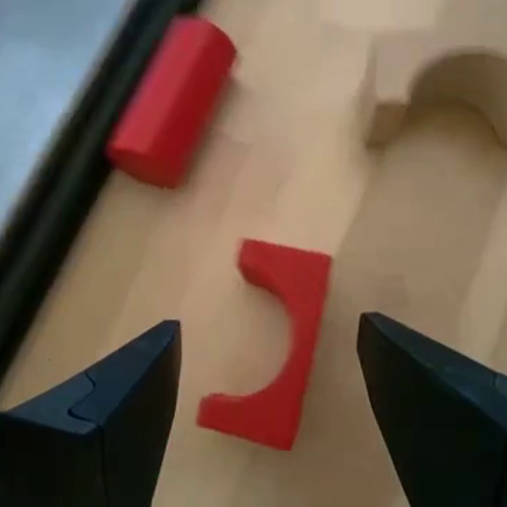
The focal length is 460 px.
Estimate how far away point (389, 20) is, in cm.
19.1
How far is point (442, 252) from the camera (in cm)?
16.5
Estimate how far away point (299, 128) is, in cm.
18.6
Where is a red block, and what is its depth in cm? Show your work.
Location: (154, 142)
Edges: (140, 86), (208, 116)
Span in pixels = sqrt((208 - 140)**2 + (116 - 86)**2) = 74 px
True span ~ 2.8 cm
Distance = focal length * true span / span in pixels = 460 * 2.8 / 74 = 17.4 cm
